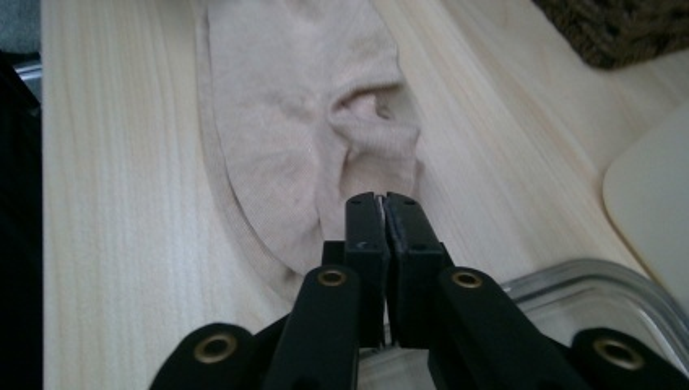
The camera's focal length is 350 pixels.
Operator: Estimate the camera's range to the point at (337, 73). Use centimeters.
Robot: 16.1 cm
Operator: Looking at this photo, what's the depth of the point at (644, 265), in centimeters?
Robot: 13.5 cm
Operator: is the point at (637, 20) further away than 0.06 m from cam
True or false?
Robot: true
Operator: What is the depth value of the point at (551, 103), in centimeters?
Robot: 16.9 cm
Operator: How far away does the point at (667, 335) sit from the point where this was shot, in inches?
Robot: 4.9 in
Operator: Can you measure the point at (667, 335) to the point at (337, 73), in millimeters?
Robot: 161 mm
